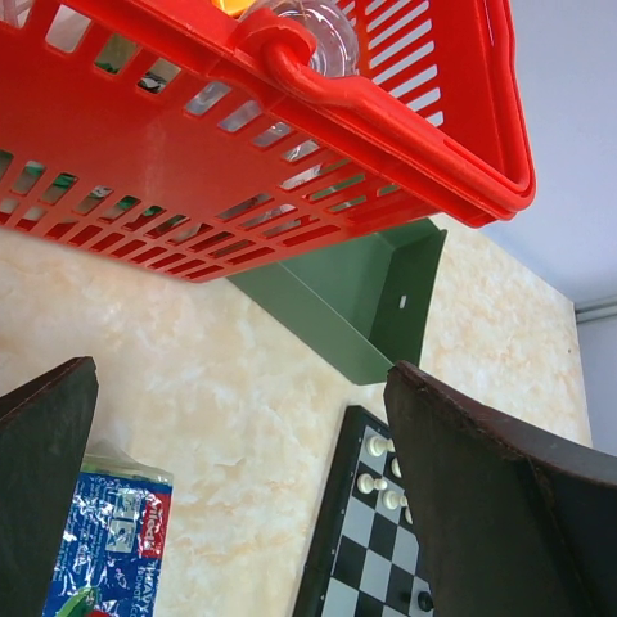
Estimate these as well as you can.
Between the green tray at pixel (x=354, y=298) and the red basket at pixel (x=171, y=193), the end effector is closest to the red basket.
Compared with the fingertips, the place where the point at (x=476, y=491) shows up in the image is lower.
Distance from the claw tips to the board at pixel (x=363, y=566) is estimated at 0.334 metres.
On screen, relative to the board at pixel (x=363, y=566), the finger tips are higher.
